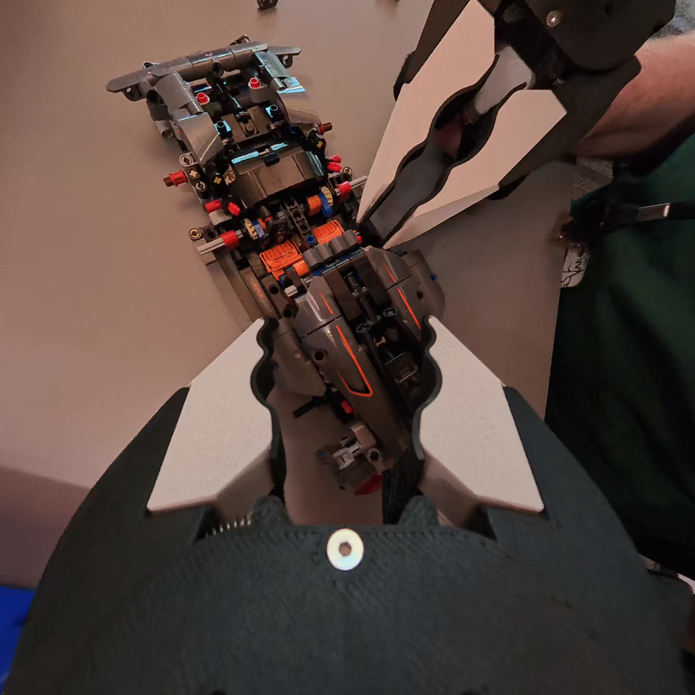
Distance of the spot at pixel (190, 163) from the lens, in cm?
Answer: around 16.6 centimeters
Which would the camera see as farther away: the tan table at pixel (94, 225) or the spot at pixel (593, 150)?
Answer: the spot at pixel (593, 150)
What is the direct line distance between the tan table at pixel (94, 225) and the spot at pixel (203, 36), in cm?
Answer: around 15.4 centimeters
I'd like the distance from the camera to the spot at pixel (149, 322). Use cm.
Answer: around 18.0 centimeters
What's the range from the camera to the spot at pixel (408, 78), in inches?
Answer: around 5.4 inches
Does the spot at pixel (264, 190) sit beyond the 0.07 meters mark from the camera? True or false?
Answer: true
